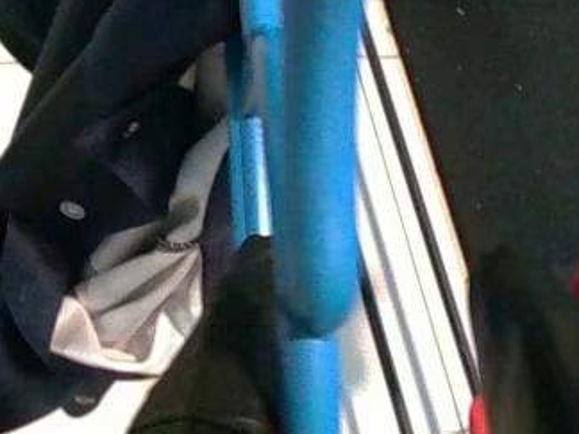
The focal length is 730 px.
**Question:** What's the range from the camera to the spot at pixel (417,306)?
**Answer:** 92.3 centimetres

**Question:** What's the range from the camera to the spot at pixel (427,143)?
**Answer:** 102.9 centimetres

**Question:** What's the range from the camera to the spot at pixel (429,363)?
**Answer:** 90.5 centimetres

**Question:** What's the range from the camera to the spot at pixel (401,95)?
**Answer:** 103.7 centimetres

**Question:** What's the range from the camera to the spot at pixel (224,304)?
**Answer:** 7.8 centimetres

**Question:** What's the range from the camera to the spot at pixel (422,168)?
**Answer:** 100.3 centimetres

